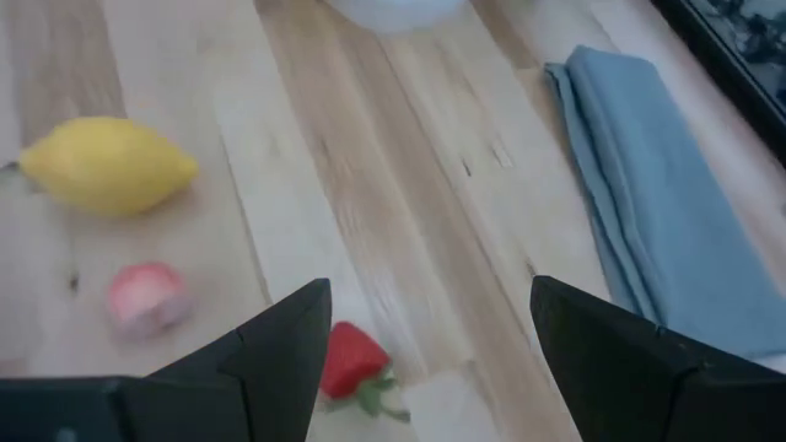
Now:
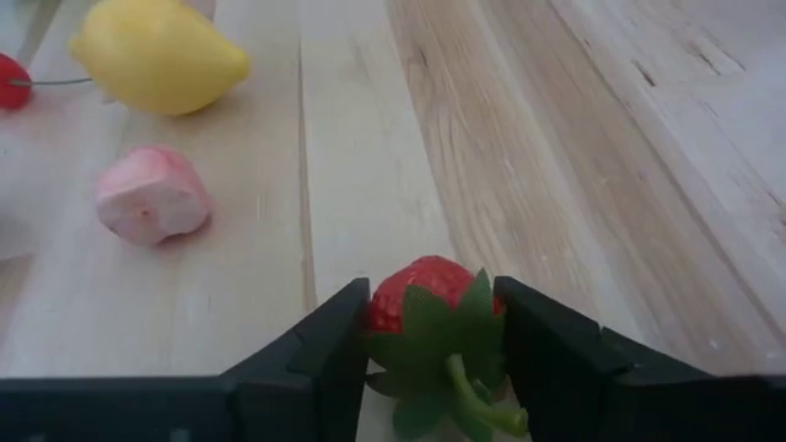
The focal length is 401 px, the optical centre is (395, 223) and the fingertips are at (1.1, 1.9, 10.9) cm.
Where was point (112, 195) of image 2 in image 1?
[138, 313]
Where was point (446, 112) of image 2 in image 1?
[348, 194]
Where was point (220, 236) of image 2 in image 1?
[200, 318]
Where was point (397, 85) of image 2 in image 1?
[309, 172]
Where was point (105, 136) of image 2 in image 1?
[51, 232]
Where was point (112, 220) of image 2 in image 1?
[131, 328]
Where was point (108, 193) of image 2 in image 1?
[133, 310]
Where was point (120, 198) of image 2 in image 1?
[145, 313]
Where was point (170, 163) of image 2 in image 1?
[171, 281]
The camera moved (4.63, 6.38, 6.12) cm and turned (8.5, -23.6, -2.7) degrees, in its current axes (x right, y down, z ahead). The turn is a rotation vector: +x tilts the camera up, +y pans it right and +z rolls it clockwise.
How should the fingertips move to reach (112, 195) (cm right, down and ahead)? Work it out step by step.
Match in image 1: (138, 313)
Lens distortion: small
Without the rotation = (138, 313) rotated by (-8.5, 23.6, 2.7) degrees = (321, 352)
Parallax in x = 321 - 112 = 209 px
Pixels from centre = 321 - 395 = -74 px
Depth = (focal length * move right - pixels from centre * move ahead) / parallax = (401 * 4.63 - (-74) * 6.12) / 209 = (1856.63 - (-452.88)) / 209 = 2309.51 / 209 = 11.1 cm
Right of the camera = (x - centre x) * depth / focal length = (112 - 395) * 11.1 / 401 = -7.8 cm
Down from the camera = (y - centre y) * depth / focal length = (195 - 223) * 11.1 / 401 = -0.8 cm
From the fingertips = (right, down, depth) - fingertips = (-7.8, -0.8, 11.1) - (1.1, 1.9, 10.9) = (-8.9, -2.7, 0.2) cm
Would closing now pinch that exact spot? no
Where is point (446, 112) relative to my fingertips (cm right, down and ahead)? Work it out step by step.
Match in image 1: (348, 194)
Lens distortion: small
Without the rotation = (348, 194) rotated by (-8.5, 23.6, 2.7) degrees = (517, 256)
Parallax in y = 256 - 112 = 144 px
Pixels from centre = 256 - 223 = 33 px
Depth = (focal length * move down - pixels from centre * move ahead) / parallax = (401 * 6.38 - 33 * 6.12) / 144 = (2558.38 - 201.96) / 144 = 2356.42 / 144 = 16.4 cm
Right of the camera = (x - centre x) * depth / focal length = (446 - 395) * 16.4 / 401 = 2.1 cm
Down from the camera = (y - centre y) * depth / focal length = (112 - 223) * 16.4 / 401 = -4.5 cm
From the fingertips = (right, down, depth) - fingertips = (2.1, -4.5, 16.4) - (1.1, 1.9, 10.9) = (1.0, -6.4, 5.5) cm
Would closing now pinch that exact spot? no
